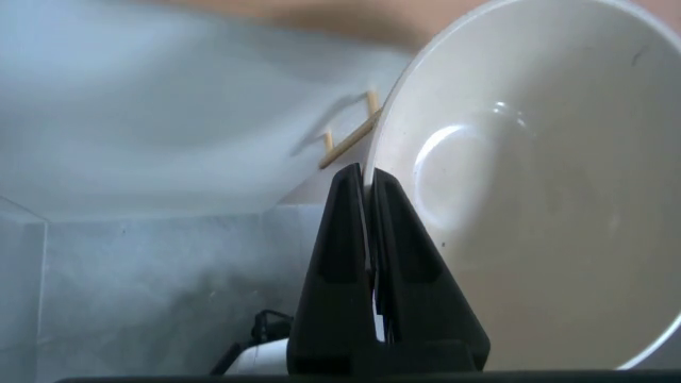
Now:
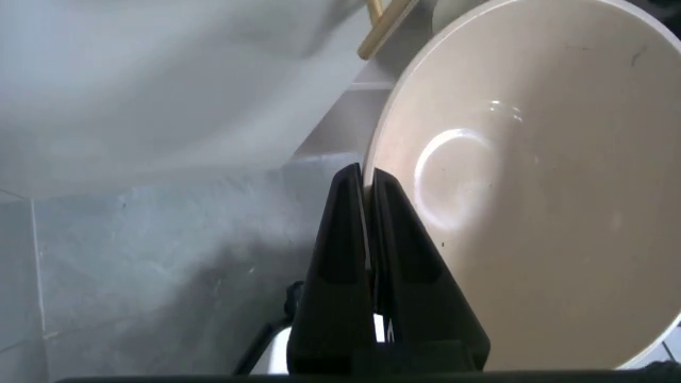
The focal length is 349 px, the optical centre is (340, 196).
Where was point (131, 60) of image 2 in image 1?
[175, 157]
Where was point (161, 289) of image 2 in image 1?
[145, 308]
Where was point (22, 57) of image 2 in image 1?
[113, 155]
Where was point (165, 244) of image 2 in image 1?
[154, 268]
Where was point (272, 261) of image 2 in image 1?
[245, 291]
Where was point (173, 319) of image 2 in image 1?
[152, 335]
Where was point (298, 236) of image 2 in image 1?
[271, 270]
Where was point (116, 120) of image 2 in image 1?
[149, 181]
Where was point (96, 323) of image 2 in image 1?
[84, 333]
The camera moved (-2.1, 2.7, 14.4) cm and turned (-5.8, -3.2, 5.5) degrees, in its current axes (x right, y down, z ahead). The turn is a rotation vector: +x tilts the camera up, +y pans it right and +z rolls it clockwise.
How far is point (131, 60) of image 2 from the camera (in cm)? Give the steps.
In image 1: (175, 157)
Lens distortion: small
With the camera's turn undone = (175, 157) rotated by (5.8, 3.2, -5.5) degrees = (192, 137)
Parallax in y = 137 − 60 = 77 px
Pixels from centre = 137 − 196 = -59 px
Depth = (focal length × move down − pixels from centre × move ahead) ÷ parallax = (349 × 2.7 − (-59) × 14.4) ÷ 77 = (942.3 − (-849.6)) ÷ 77 = 1791.9 ÷ 77 = 23.3 cm
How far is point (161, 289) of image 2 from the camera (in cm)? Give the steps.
In image 1: (145, 308)
Lens distortion: small
With the camera's turn undone = (145, 308) rotated by (5.8, 3.2, -5.5) degrees = (184, 284)
Parallax in x = 184 − 161 = 23 px
Pixels from centre = 184 − 340 = -156 px
Depth = (focal length × move right − pixels from centre × move ahead) ÷ parallax = (349 × (-2.1) − (-156) × 14.4) ÷ 23 = (-732.9 − (-2246.4)) ÷ 23 = 1513.5 ÷ 23 = 65.8 cm
